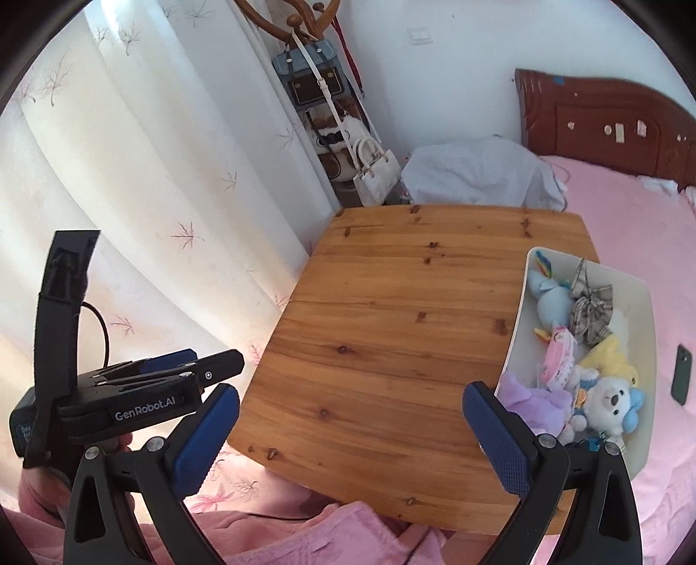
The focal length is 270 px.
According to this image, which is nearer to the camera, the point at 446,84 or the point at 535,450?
the point at 535,450

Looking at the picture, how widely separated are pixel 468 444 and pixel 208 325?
0.479 m

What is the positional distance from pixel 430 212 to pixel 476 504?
1.952 ft

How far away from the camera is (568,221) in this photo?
0.441 meters

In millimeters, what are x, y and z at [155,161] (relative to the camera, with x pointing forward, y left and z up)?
(294, 311, 231)

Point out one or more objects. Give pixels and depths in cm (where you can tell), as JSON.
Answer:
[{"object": "pink bed", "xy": [631, 204]}, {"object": "blue plush", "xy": [550, 300], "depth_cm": 30.2}, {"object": "pink packet", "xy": [559, 358], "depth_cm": 24.8}, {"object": "yellow plush", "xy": [611, 358]}, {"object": "purple plush", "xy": [529, 404], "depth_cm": 22.3}, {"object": "wooden table", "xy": [392, 326], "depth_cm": 45.1}]

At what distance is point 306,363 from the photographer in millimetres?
467

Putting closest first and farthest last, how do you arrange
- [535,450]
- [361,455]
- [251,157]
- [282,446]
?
[535,450] → [361,455] → [282,446] → [251,157]

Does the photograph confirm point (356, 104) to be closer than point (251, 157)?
No

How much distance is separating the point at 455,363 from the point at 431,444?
12.5cm

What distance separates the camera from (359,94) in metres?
0.790

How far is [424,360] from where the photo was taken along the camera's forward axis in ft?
1.299

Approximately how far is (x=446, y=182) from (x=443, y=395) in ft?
2.267

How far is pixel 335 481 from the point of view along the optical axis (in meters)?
0.330

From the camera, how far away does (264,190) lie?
0.520 m

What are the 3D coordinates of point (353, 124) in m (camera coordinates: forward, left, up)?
(0.753, -0.003, 0.611)

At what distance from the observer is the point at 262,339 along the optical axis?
56.2 centimetres

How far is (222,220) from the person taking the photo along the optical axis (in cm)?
44.6
